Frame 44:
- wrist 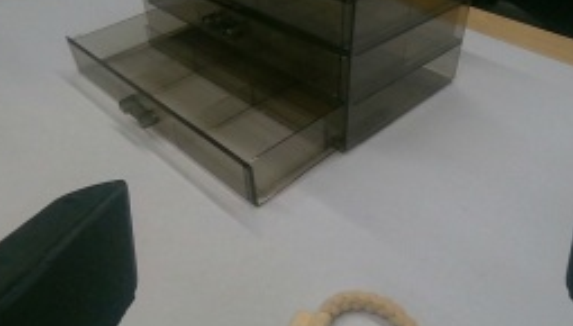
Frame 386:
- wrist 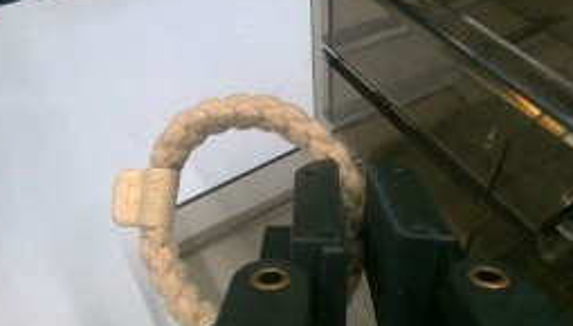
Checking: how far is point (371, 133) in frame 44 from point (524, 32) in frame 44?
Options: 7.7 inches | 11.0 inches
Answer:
11.0 inches
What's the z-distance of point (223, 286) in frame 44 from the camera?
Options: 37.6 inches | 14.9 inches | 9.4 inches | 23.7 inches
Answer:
9.4 inches
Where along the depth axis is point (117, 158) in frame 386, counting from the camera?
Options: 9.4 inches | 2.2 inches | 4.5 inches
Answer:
9.4 inches
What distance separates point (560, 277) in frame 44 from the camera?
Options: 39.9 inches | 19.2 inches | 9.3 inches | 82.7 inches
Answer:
9.3 inches
